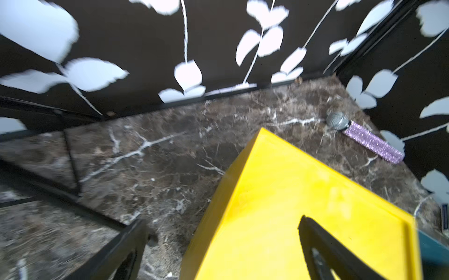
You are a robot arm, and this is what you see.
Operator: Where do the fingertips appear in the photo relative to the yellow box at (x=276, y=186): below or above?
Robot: In the photo, the fingertips are below the yellow box at (x=276, y=186).
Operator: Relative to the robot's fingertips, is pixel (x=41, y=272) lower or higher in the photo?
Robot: In the photo, pixel (x=41, y=272) appears lower than the robot's fingertips.
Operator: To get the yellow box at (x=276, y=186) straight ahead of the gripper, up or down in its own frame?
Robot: It's down in the gripper's frame.
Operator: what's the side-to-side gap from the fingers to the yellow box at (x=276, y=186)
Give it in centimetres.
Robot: It comes to 6.0 centimetres to the right.
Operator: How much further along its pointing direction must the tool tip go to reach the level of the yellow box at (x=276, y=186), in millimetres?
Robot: 65 millimetres forward.
